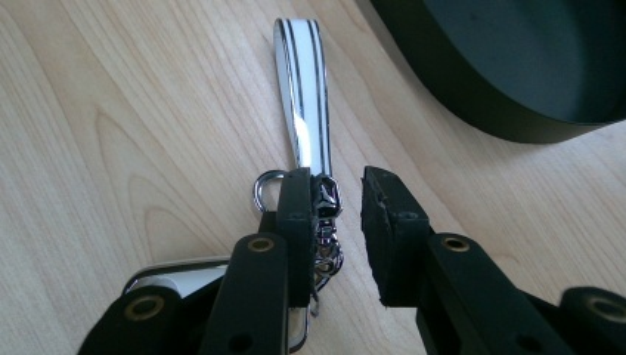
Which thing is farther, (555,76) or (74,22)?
(555,76)

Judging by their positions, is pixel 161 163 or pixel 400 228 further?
pixel 161 163

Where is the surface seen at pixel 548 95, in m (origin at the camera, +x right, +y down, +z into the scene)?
(0.129, -0.045, 0.173)

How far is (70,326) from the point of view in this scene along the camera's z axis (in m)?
0.12

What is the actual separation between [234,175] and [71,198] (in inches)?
2.49

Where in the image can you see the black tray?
[517, 95]

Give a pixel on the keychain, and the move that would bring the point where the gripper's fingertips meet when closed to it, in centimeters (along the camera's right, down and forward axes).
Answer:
(304, 111), offset (-1.2, -3.6, 2.2)

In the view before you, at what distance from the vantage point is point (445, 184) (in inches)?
6.05

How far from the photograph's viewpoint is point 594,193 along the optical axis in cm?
16.8

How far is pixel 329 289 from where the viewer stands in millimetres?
135

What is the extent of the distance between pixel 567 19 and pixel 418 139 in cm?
12.4

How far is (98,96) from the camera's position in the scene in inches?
5.29

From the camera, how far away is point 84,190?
0.416 ft

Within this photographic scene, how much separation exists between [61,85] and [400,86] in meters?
0.15

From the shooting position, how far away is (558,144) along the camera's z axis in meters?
0.17

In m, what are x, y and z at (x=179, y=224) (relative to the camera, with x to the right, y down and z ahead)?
(-0.054, 0.019, 0.130)

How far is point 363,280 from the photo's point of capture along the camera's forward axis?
0.14 meters

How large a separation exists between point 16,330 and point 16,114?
8.2cm

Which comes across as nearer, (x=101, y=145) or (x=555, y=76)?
(x=101, y=145)
